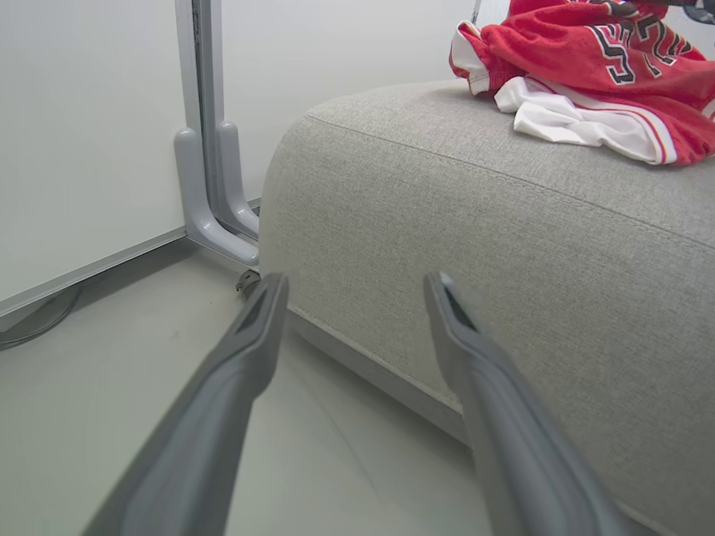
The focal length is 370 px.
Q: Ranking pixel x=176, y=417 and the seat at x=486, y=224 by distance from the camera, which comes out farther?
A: seat at x=486, y=224
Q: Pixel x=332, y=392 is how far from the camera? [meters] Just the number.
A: 0.485
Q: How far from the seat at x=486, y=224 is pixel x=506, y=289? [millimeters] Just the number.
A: 51
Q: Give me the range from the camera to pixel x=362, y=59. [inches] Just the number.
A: 32.8
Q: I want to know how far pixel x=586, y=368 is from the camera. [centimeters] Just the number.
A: 25.3
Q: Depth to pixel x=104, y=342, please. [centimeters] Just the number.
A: 50.3
